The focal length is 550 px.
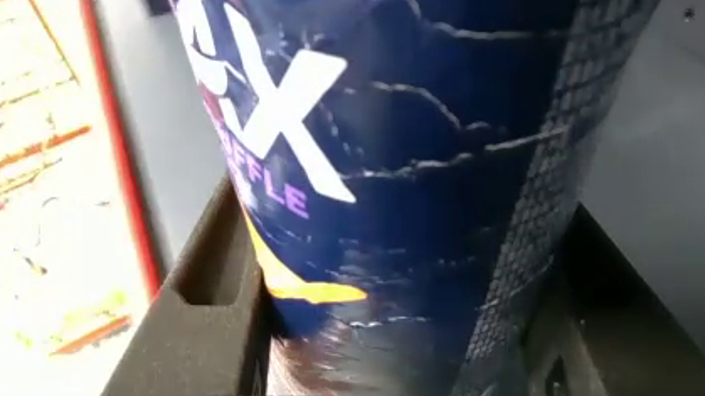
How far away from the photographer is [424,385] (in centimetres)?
9.0

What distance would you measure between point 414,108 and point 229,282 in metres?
0.052

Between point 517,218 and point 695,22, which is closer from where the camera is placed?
point 517,218

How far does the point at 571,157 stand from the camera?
6.2cm

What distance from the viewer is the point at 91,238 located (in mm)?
1376

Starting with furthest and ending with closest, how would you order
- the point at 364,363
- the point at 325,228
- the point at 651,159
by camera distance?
the point at 651,159
the point at 364,363
the point at 325,228

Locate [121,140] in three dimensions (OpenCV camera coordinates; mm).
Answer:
(-131, -33, 310)

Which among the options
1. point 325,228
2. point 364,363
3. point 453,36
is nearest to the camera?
point 453,36

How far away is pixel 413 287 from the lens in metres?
0.071

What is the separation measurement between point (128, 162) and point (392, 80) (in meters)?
0.280

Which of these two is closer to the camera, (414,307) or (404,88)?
(404,88)

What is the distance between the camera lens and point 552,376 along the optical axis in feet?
0.294

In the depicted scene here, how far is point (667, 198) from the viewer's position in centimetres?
26.1

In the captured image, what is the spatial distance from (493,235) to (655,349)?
34mm

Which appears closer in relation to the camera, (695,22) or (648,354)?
(648,354)

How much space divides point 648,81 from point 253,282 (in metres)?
0.286

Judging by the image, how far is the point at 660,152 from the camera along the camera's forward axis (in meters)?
0.274

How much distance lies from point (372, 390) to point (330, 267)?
0.032m

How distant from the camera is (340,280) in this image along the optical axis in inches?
2.85

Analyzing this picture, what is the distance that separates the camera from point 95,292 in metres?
1.288

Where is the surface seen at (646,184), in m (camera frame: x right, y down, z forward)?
(0.142, -0.007, 0.265)

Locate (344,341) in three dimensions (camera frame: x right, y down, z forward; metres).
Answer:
(-0.001, 0.021, 0.083)
